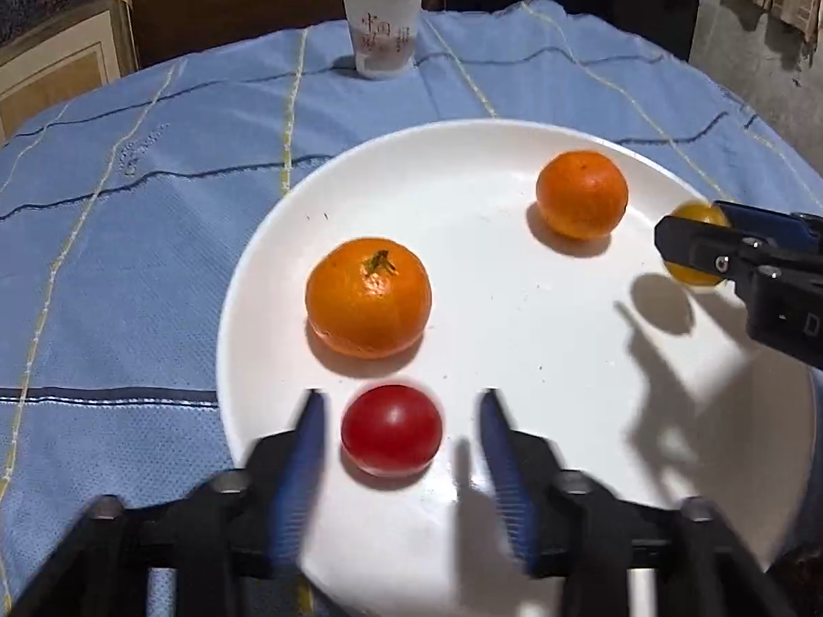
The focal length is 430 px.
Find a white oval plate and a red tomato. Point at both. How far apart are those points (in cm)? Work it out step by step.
White oval plate: pixel (644, 379), depth ≈ 16.0 cm
Red tomato: pixel (393, 426), depth ≈ 11.3 cm
Difference in the image plane ≈ 10.7 cm
Depth difference = 16.0 − 11.3 = 4.7 cm
Distance = √(difference in the image plane² + depth difference²) = √(10.7² + 4.7²) = 11.7 cm
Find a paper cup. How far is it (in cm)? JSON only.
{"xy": [381, 11], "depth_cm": 29.4}
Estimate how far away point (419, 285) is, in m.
0.149
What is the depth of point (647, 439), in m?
0.144
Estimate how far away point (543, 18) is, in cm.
43.9
